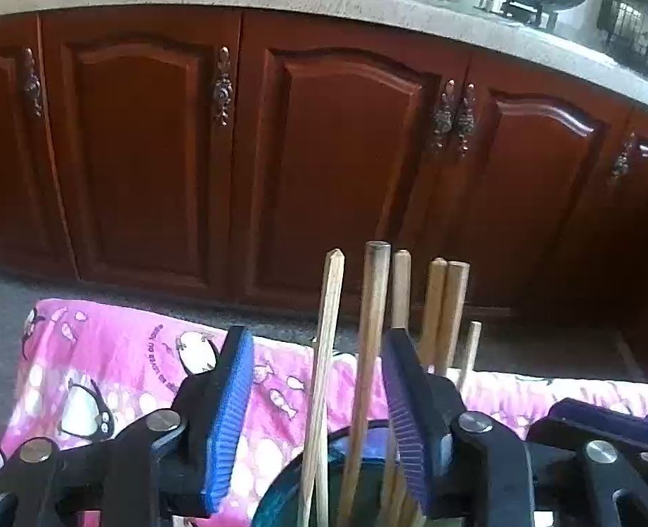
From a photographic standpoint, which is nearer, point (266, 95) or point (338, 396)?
point (338, 396)

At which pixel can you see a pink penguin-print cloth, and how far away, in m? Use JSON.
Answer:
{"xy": [97, 384], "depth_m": 0.294}

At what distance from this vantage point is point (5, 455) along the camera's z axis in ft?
0.846

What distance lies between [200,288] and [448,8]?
810 mm

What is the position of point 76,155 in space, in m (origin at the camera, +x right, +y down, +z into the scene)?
(-0.516, -0.218, 0.776)

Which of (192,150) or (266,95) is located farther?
(192,150)

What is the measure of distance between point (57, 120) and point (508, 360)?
4.034 ft

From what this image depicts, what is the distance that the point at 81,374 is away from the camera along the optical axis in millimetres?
297

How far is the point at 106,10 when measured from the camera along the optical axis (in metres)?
0.594

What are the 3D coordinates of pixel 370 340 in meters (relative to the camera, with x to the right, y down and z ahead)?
(0.019, 0.031, 0.174)

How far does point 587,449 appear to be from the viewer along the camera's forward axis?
6.8 centimetres

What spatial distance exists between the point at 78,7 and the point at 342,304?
0.866 metres

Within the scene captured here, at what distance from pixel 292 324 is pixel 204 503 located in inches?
41.03

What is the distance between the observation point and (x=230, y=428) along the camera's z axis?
90mm

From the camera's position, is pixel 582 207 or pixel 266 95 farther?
pixel 582 207

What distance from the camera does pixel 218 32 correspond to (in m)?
0.640

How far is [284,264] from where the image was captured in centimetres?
96.7

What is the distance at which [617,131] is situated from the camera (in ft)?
2.425
